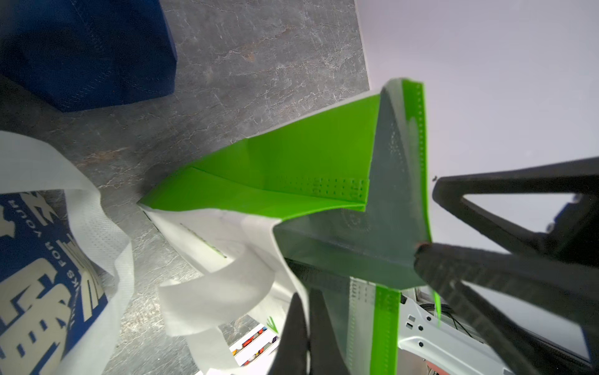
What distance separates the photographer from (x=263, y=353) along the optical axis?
1.160 ft

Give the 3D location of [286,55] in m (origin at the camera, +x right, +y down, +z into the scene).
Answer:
(-0.028, -0.222, 0.386)

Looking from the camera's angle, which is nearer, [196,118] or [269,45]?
[196,118]

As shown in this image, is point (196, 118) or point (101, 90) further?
point (196, 118)

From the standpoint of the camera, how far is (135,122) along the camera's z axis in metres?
0.261

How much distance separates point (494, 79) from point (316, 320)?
0.546 m

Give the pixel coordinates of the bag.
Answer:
(292, 162)

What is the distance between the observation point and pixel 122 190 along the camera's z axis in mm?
254

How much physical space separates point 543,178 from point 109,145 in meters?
0.364

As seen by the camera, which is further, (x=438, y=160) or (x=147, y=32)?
(x=438, y=160)

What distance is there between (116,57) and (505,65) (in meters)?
0.591

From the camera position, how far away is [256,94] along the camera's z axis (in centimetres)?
35.3

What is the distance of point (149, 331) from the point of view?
0.881 feet

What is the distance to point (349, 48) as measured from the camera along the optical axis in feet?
1.608

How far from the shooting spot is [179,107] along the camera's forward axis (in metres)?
0.289

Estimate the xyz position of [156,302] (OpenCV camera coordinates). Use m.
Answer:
(-0.189, 0.142, 0.273)

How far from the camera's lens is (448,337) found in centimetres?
31.0

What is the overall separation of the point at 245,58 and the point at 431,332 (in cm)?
49.1
